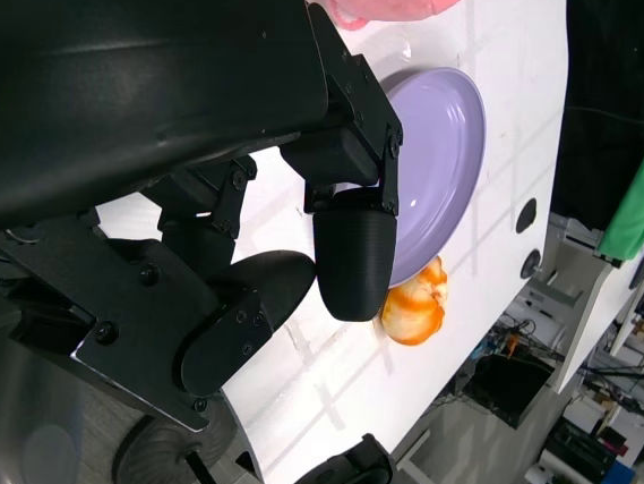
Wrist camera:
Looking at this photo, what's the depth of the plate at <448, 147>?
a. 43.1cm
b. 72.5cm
a. 43.1cm
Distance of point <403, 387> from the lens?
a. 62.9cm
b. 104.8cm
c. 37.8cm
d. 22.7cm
a. 62.9cm
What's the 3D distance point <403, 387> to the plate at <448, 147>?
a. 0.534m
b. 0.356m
b. 0.356m
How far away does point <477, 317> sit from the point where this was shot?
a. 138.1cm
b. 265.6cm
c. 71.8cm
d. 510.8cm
c. 71.8cm
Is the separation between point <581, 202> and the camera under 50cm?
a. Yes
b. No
b. No
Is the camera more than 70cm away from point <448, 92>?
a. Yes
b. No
b. No
